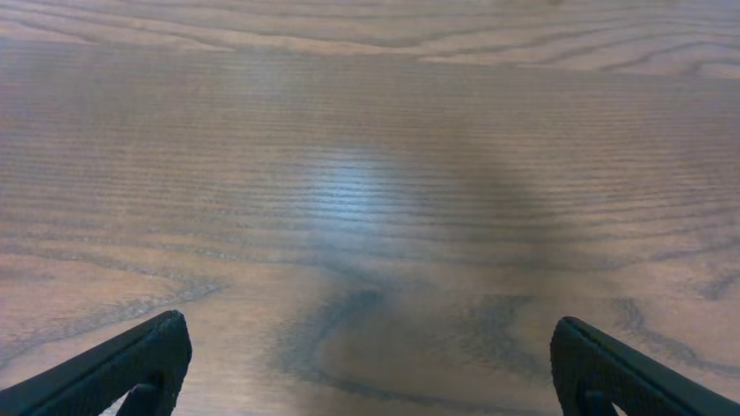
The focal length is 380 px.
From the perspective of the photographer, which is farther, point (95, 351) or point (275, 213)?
point (275, 213)

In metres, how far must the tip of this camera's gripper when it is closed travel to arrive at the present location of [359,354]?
0.09

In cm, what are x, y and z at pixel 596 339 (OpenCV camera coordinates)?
(4.9, 2.8, 7.9)

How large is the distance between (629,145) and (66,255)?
1.142ft

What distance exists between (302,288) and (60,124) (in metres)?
0.19

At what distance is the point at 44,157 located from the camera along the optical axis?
0.22 m

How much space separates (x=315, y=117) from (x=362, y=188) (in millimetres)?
65

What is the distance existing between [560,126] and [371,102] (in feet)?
0.43

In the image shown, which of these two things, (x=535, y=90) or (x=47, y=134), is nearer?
(x=47, y=134)

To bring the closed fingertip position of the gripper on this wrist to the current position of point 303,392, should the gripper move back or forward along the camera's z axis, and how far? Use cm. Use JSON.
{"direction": "forward", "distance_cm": 7.3}

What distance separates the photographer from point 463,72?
281 millimetres

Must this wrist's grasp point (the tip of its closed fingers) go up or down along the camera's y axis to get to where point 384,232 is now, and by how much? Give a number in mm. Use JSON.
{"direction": "up", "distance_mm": 20}

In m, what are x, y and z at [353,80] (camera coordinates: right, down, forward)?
(-0.010, -0.091, 0.271)

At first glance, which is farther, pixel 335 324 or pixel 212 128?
pixel 212 128

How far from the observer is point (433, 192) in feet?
0.74

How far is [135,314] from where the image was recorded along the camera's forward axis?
181mm

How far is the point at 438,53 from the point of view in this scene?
290 millimetres

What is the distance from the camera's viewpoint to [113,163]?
0.23 meters

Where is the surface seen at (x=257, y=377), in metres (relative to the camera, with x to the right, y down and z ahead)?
(-0.050, 0.078, 0.170)

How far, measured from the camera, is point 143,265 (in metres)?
0.19

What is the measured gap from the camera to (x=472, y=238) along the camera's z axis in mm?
211

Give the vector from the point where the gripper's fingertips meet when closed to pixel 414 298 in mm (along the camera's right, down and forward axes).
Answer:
(25, 13, 98)

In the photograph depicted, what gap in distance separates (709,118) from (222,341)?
0.35 m

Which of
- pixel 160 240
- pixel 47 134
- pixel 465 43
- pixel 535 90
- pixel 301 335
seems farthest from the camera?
pixel 465 43

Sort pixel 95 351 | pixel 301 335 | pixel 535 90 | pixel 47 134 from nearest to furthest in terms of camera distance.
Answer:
pixel 95 351, pixel 301 335, pixel 47 134, pixel 535 90

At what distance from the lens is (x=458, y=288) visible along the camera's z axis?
0.644 feet

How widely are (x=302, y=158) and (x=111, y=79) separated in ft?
0.50
